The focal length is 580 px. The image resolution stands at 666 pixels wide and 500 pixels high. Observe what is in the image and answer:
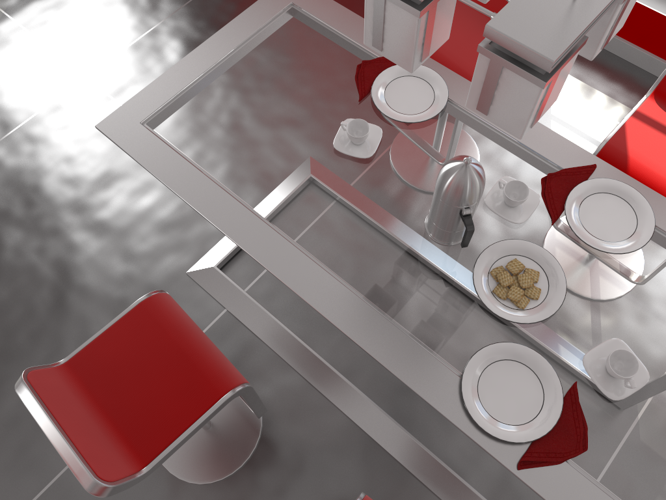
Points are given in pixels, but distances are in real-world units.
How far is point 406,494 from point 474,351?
3.38 feet

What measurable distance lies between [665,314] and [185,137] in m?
1.28

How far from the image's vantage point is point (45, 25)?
126 inches

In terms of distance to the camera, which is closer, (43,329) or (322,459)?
(322,459)

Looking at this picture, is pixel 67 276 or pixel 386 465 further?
pixel 67 276

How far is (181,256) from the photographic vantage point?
2.54 meters

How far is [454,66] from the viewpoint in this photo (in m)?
2.01

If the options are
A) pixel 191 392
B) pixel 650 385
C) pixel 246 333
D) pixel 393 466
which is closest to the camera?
pixel 650 385

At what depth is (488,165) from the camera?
59.5 inches

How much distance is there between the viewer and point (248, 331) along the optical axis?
93.6 inches

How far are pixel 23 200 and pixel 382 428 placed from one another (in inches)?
76.3

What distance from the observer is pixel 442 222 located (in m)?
1.33

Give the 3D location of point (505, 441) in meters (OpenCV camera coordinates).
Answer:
(0.35, 0.39, 1.19)

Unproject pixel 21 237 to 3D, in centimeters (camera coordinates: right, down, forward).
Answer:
(-141, -6, 261)

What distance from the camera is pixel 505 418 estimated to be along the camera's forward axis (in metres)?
1.22

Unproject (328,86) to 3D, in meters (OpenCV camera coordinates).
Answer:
(-0.01, -0.47, 1.65)

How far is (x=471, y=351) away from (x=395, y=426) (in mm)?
958

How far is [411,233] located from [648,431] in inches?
26.2

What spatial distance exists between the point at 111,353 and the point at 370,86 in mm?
1035

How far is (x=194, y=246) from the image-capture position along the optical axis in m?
2.56

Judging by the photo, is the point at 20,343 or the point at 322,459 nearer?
the point at 322,459

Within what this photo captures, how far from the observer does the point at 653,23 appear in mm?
2760

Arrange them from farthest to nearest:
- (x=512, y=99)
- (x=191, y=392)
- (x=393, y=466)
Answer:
(x=393, y=466) > (x=191, y=392) > (x=512, y=99)
